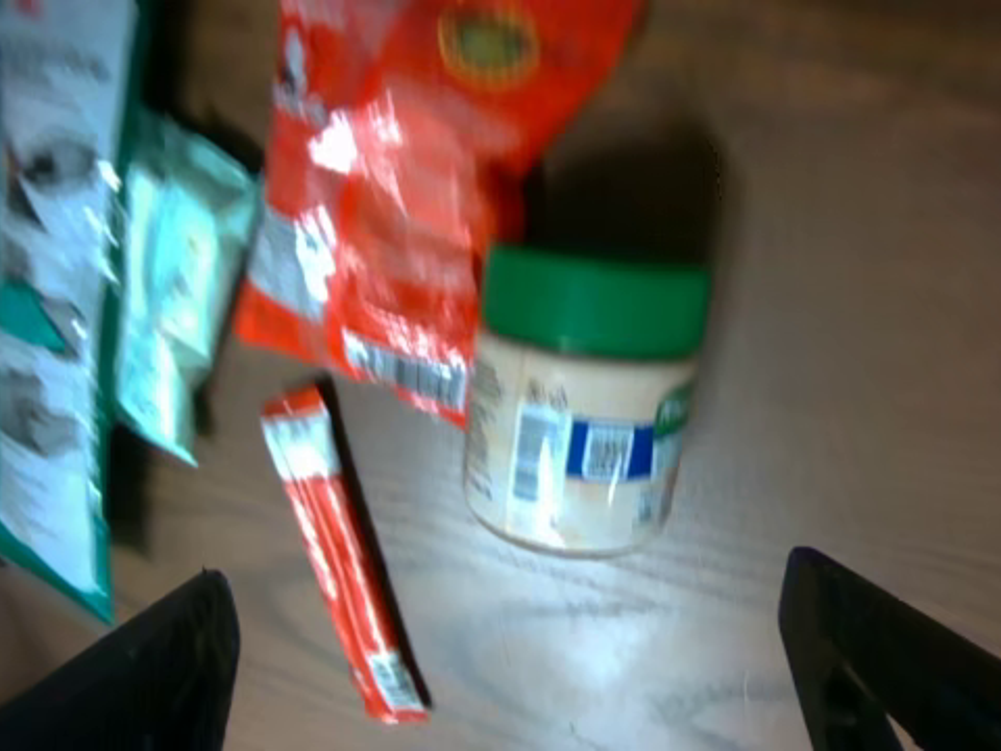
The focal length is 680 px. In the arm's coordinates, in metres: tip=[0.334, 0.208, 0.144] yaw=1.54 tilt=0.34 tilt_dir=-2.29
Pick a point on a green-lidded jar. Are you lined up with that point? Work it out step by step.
Green-lidded jar: at (582, 407)
Spot straight below the gripper: (582, 438)
Gap right in the image ≈ 0.000 m
Gap up in the image ≈ 0.008 m
Image right, in the arm's axes = (cos(yaw), sin(yaw)) = (cos(1.54), sin(1.54)) = (0.031, 1.000)
Image up, in the arm's axes = (-sin(yaw), cos(yaw)) = (-1.000, 0.031)
Move = gap right × image right + gap up × image up = 0.000 × (0.031, 1.000) + 0.008 × (-1.000, 0.031) = (-0.008, 0.000) m
New position = tip + move = (0.334, 0.208) + (-0.008, 0.000) = (0.326, 0.208) m
Length of the move = √((-0.008)² + 0.000²) = 0.008 m
Lined up (within 0.02 m)? 0.008 < 0.02, so yes
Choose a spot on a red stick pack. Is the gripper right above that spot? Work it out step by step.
Red stick pack: at (343, 551)
Spot straight below the gripper: (582, 438)
Gap right in the image ≈ -0.105 m
Gap up in the image ≈ -0.076 m
Image right, in the arm's axes = (cos(yaw), sin(yaw)) = (cos(1.54), sin(1.54)) = (0.031, 1.000)
Image up, in the arm's axes = (-sin(yaw), cos(yaw)) = (-1.000, 0.031)
Move = gap right × image right + gap up × image up = -0.105 × (0.031, 1.000) + (-0.076) × (-1.000, 0.031) = (0.073, -0.107) m
New position = tip + move = (0.334, 0.208) + (0.073, -0.107) = (0.407, 0.101) m
Length of the move = √(0.073² + (-0.107)²) = 0.130 m
Lined up (within 0.02 m)? 0.130 ≥ 0.02, so no
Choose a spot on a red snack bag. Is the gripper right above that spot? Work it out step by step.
Red snack bag: at (397, 209)
Spot straight below the gripper: (582, 438)
Gap right in the image ≈ -0.062 m
Gap up in the image ≈ 0.059 m
Image right, in the arm's axes = (cos(yaw), sin(yaw)) = (cos(1.54), sin(1.54)) = (0.031, 1.000)
Image up, in the arm's axes = (-sin(yaw), cos(yaw)) = (-1.000, 0.031)
Move = gap right × image right + gap up × image up = -0.062 × (0.031, 1.000) + 0.059 × (-1.000, 0.031) = (-0.061, -0.060) m
New position = tip + move = (0.334, 0.208) + (-0.061, -0.060) = (0.273, 0.148) m
Length of the move = √((-0.061)² + (-0.060)²) = 0.086 m
Lined up (within 0.02 m)? 0.086 ≥ 0.02, so no
